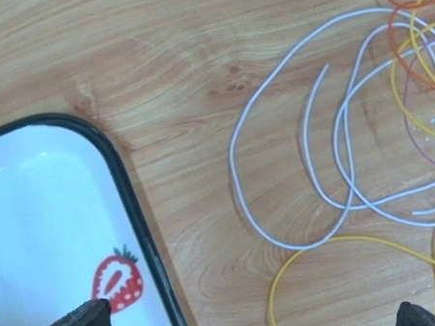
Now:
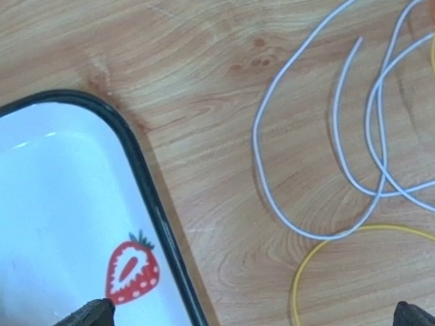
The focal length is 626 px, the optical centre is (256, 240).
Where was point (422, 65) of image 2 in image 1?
[383, 89]
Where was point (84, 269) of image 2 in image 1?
[70, 284]
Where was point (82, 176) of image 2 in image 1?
[68, 194]
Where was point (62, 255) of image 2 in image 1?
[49, 270]
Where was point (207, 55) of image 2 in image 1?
[186, 81]
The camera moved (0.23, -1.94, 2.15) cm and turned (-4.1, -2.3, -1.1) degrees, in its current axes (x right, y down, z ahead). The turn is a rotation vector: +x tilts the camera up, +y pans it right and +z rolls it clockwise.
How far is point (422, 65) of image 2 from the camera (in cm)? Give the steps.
Same point in image 1: (383, 89)
Lens distortion: small
With the camera's turn undone = (383, 89) rotated by (4.1, 2.3, 1.1) degrees = (416, 42)
Shift in y = 42 - 65 = -23 px
Pixels from centre = 42 - 240 = -198 px
Depth = (focal length * move down - pixels from centre * move ahead) / shift = (626 * (-1.94) - (-198) * 2.15) / (-23) = (-1214.44 - (-425.7)) / (-23) = -788.74 / (-23) = 34.3 cm
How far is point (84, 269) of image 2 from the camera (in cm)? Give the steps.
Same point in image 1: (70, 284)
Lens distortion: small
With the camera's turn undone = (70, 284) rotated by (4.1, 2.3, 1.1) degrees = (97, 236)
Shift in y = 236 - 269 = -33 px
Pixels from centre = 236 - 240 = -4 px
Depth = (focal length * move down - pixels from centre * move ahead) / shift = (626 * (-1.94) - (-4) * 2.15) / (-33) = (-1214.44 - (-8.6)) / (-33) = -1205.84 / (-33) = 36.5 cm
